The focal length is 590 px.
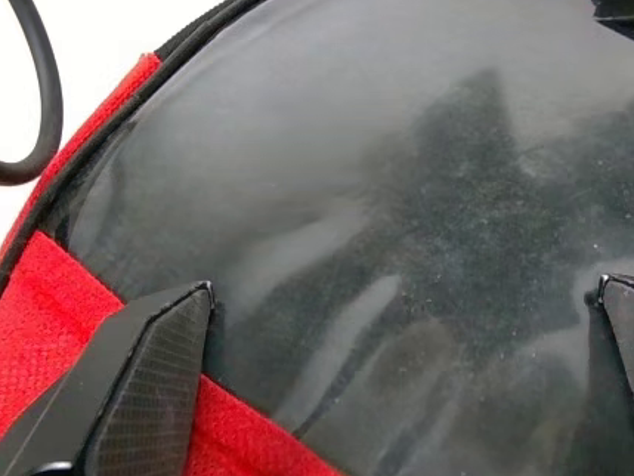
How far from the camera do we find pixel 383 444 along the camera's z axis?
0.093 metres

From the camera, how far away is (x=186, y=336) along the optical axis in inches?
3.54

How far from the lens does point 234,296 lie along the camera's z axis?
107 millimetres

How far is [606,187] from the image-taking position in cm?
11.8

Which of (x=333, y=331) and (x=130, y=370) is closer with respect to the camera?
(x=130, y=370)

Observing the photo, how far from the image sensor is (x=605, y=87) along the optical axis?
126mm

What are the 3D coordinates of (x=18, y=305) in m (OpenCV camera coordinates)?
(-0.058, 0.013, 0.116)

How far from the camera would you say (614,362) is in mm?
98

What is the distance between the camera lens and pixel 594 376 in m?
0.097

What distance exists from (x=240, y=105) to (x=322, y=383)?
61 mm

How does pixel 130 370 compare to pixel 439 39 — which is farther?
pixel 439 39

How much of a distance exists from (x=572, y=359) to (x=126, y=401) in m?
0.074

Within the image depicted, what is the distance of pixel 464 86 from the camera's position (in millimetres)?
128

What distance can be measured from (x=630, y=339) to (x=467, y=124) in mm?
56

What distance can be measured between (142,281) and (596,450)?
8.3cm

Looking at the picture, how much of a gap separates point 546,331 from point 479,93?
55 mm

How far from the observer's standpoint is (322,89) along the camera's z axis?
12.7 cm

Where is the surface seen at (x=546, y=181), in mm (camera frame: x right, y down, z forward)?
(47, -12, 119)

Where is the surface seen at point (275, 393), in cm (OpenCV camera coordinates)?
(-0.7, 2.6, 9.7)

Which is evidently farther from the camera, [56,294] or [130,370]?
[56,294]

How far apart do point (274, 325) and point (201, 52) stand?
6.6cm
